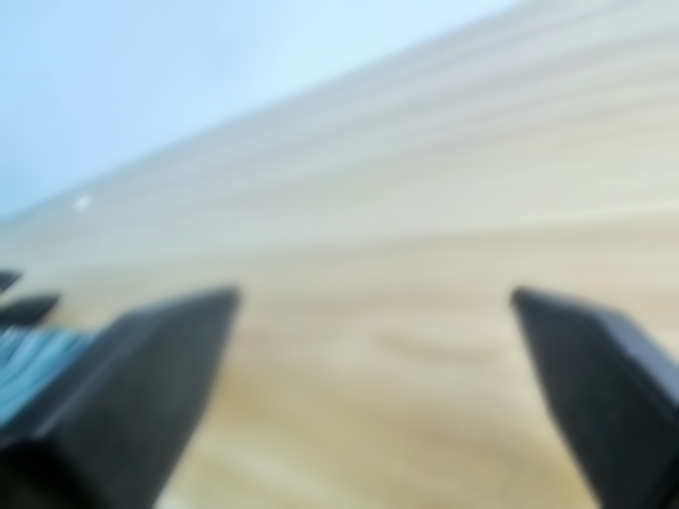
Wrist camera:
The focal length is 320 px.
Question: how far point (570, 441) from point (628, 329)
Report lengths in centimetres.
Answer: ~3.0 cm.

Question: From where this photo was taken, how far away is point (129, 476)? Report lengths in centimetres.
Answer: ~5.8 cm.

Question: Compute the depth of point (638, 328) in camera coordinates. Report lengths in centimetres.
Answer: ~6.3 cm.

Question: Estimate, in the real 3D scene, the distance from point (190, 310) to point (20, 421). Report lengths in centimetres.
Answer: ~3.4 cm.

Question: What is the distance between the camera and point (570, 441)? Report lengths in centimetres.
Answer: ~7.3 cm.

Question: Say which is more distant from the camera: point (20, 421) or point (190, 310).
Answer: Point (190, 310).

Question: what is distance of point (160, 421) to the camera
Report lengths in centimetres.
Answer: ~6.6 cm.

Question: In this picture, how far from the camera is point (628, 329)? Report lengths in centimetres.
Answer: ~6.2 cm.

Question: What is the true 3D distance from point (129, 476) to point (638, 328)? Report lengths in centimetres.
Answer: ~10.1 cm.

